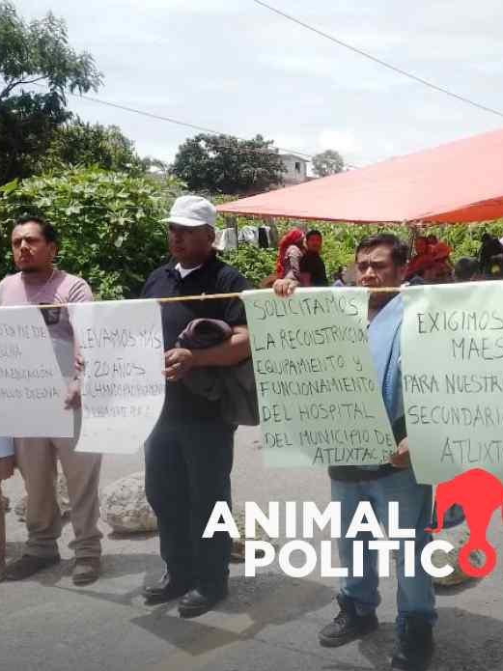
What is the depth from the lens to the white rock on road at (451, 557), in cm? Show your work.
Edge pixels: (454, 527), (454, 588)
True span parallel to the image plane ≈ 31.9 cm
Span in the image = 588 - 527 = 61 px
Focal length ≈ 890 px
Depth = focal length * true span / span in the image = 890 * 31.9 / 61 = 465.4 cm
